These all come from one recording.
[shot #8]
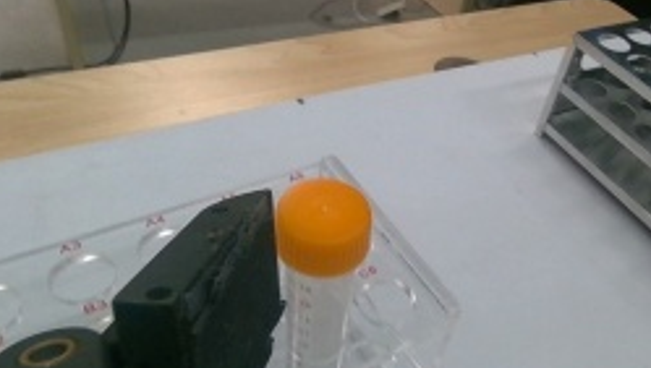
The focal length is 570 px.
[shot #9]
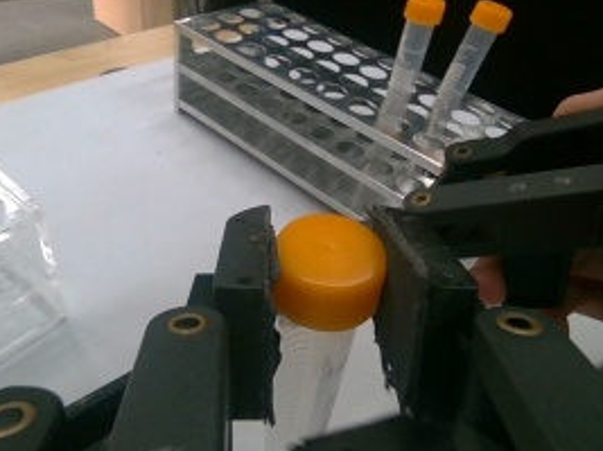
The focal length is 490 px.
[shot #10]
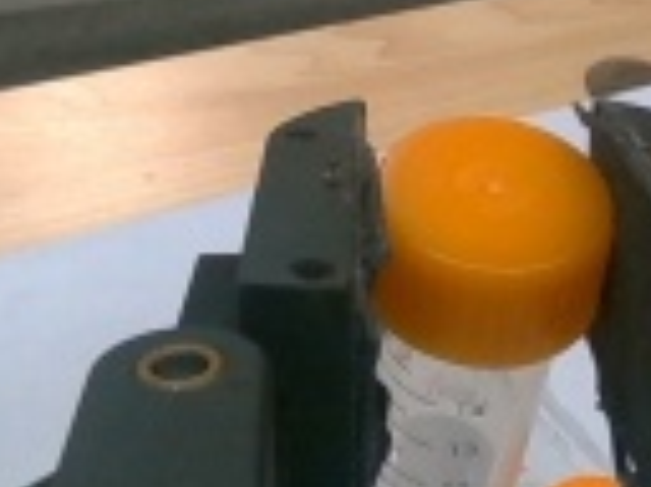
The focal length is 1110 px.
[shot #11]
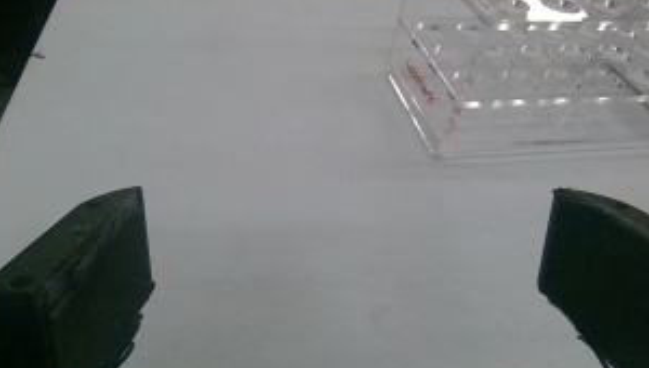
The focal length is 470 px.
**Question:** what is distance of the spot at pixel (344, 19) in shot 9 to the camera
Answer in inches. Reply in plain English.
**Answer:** The spot at pixel (344, 19) in shot 9 lies at roughly 49.8 in from the camera.

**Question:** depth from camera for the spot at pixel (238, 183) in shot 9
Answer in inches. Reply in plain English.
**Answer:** The estimated depth of the spot at pixel (238, 183) in shot 9 from the camera is 13.5 in.

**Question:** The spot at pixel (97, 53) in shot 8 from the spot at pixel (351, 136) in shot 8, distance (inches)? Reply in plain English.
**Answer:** The actual distance between the spot at pixel (97, 53) in shot 8 and the spot at pixel (351, 136) in shot 8 is close to 55.2 in.

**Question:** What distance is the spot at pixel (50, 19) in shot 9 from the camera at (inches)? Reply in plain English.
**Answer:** The camera is separated from the spot at pixel (50, 19) in shot 9 by 80.9 in.

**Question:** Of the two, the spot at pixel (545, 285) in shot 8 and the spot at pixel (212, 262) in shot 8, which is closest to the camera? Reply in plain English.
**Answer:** The spot at pixel (545, 285) in shot 8 and the spot at pixel (212, 262) in shot 8 differ in depth, and the closer of them is the spot at pixel (212, 262) in shot 8.

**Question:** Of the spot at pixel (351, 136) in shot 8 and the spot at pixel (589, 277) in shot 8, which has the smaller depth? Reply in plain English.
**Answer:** Comparing the spot at pixel (351, 136) in shot 8 and the spot at pixel (589, 277) in shot 8, the smaller distance from the camera belongs to the spot at pixel (589, 277) in shot 8.

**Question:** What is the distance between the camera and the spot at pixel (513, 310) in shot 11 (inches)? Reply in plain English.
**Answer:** Relative to the camera, the spot at pixel (513, 310) in shot 11 sits at a depth of 7.0 in.

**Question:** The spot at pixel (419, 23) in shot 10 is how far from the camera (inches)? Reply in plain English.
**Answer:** Along the camera's viewing axis, the spot at pixel (419, 23) in shot 10 is 18.9 in out.

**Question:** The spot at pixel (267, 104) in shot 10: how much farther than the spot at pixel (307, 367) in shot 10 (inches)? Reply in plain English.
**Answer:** Measured from the camera, the spot at pixel (267, 104) in shot 10 sits behind the spot at pixel (307, 367) in shot 10 by 13.6 in.

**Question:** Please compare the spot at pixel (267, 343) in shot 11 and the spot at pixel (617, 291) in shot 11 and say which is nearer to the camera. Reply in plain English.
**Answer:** Between the spot at pixel (267, 343) in shot 11 and the spot at pixel (617, 291) in shot 11, the lens is nearest to the spot at pixel (617, 291) in shot 11.

